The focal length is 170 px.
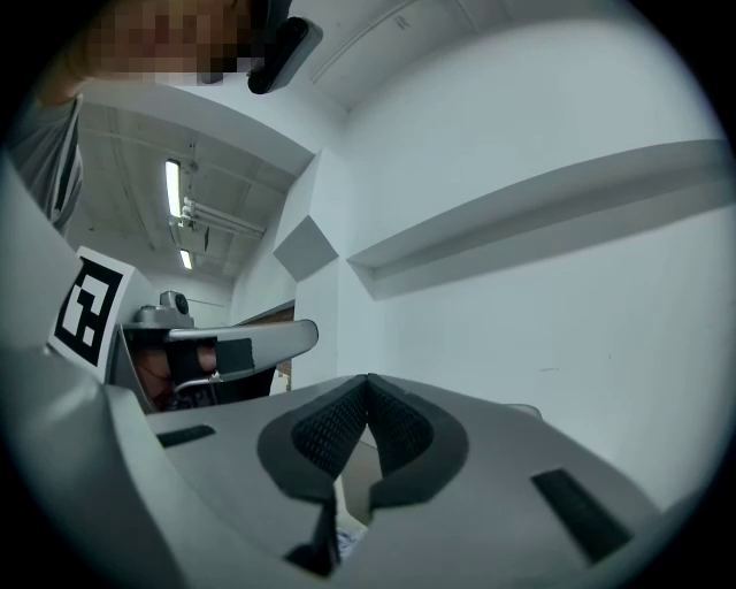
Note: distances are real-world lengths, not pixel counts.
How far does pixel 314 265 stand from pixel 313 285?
3.63 inches

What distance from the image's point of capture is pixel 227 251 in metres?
3.028

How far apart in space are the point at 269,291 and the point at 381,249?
129.4cm

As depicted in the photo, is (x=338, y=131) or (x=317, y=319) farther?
(x=338, y=131)

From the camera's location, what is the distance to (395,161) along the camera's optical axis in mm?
596

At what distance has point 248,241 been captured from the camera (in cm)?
278.5

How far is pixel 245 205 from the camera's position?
2.103 m

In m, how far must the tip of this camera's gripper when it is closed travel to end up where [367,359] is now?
0.562

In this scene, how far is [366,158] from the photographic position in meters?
0.749

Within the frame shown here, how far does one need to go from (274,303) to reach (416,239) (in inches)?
48.81

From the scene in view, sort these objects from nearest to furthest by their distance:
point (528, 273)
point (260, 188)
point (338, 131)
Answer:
point (528, 273) < point (338, 131) < point (260, 188)

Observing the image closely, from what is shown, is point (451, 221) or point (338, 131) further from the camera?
point (338, 131)

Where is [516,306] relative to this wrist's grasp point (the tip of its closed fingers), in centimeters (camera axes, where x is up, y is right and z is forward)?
(0.9, 40.2, 27.8)

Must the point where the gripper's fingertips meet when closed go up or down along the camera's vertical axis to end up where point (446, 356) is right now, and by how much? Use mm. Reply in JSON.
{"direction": "down", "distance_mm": 150}

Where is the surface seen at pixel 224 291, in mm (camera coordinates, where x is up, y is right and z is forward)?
(-41, -3993, 3959)

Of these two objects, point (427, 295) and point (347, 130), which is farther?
point (347, 130)

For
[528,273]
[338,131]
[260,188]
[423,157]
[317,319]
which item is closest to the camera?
[528,273]

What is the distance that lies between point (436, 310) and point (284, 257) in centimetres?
73.2

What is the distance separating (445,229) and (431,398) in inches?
20.76

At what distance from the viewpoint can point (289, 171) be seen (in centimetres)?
87.8

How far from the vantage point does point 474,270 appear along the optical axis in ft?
1.584

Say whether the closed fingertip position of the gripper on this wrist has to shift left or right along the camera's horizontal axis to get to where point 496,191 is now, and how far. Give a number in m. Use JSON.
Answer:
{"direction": "right", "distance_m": 0.312}

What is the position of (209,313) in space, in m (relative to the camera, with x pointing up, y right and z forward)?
(-0.614, -4.208, 3.584)

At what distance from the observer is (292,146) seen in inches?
28.69

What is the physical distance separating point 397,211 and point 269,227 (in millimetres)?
2319

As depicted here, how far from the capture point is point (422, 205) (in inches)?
18.51

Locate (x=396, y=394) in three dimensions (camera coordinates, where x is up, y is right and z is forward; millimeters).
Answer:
(-53, 13, 81)
